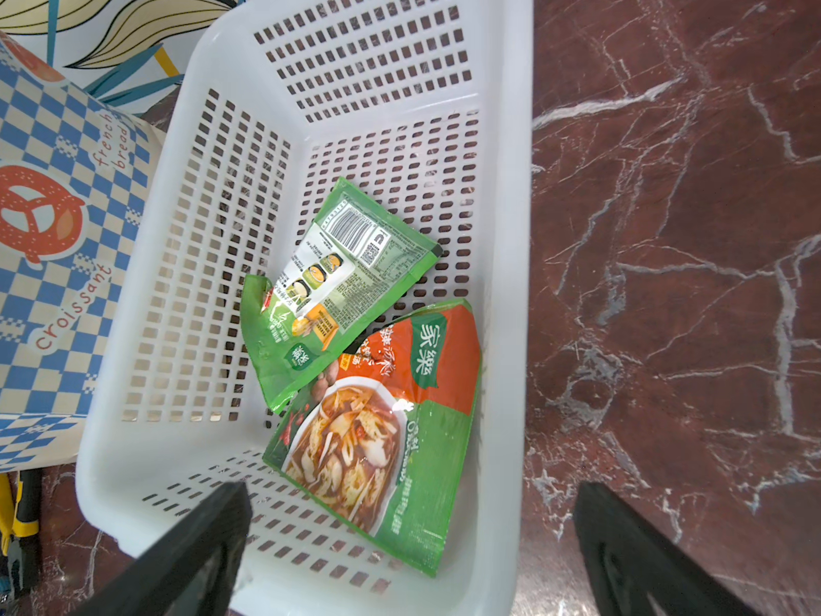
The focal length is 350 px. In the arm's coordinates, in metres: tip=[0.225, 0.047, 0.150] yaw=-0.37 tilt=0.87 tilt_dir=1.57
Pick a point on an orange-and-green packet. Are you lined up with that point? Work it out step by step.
Orange-and-green packet: pixel (389, 427)
Spot straight below the gripper: (500, 461)
Error right in the picture: about -0.051 m
Error up in the picture: about 0.018 m
Picture right, in the arm's axes = (cos(yaw), sin(yaw)) = (cos(-0.37), sin(-0.37)) = (0.932, -0.362)
Picture up, in the arm's axes = (-sin(yaw), cos(yaw)) = (0.362, 0.932)
Move = error right * picture right + error up * picture up = -0.051 * (0.932, -0.362) + 0.018 * (0.362, 0.932) = (-0.041, 0.035) m
Target = tip + move = (0.225, 0.047) + (-0.041, 0.035) = (0.184, 0.082) m
Distance to move = sqrt((-0.041)^2 + 0.035^2) = 0.054 m
Lined up (within 0.02 m)? 0.054 >= 0.02, so no
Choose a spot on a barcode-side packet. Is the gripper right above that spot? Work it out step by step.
Barcode-side packet: pixel (352, 272)
Spot straight below the gripper: (500, 461)
Error right in the picture: about -0.103 m
Error up in the picture: about 0.127 m
Picture right, in the arm's axes = (cos(yaw), sin(yaw)) = (cos(-0.37), sin(-0.37)) = (0.932, -0.362)
Picture up, in the arm's axes = (-sin(yaw), cos(yaw)) = (0.362, 0.932)
Move = error right * picture right + error up * picture up = -0.103 * (0.932, -0.362) + 0.127 * (0.362, 0.932) = (-0.050, 0.156) m
Target = tip + move = (0.225, 0.047) + (-0.050, 0.156) = (0.175, 0.203) m
Distance to move = sqrt((-0.050)^2 + 0.156^2) = 0.164 m
Lined up (within 0.02 m)? 0.164 >= 0.02, so no
